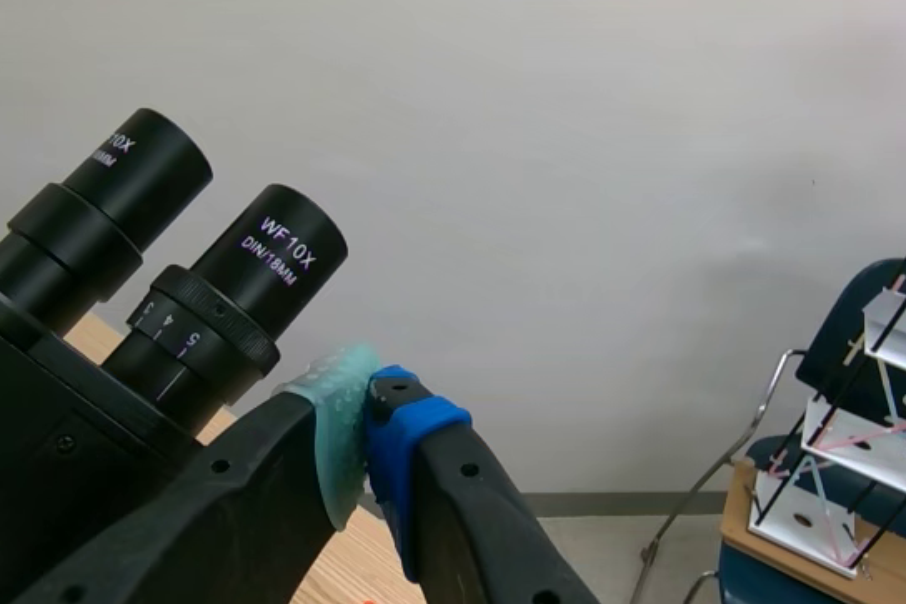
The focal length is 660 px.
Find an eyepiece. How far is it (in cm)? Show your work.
Pixel: (278, 247)
Opposite edges: (176, 266), (278, 334)
Size in the image = √((278 - 176)² + (334 - 266)²) = 123 px
Actual size ≈ 2.9 cm
Distance = focal length × actual size / size in the image = 660 × 2.9 / 123 = 15.6 cm
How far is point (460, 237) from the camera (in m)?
1.074
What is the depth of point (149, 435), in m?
0.140
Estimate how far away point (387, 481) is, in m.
0.108
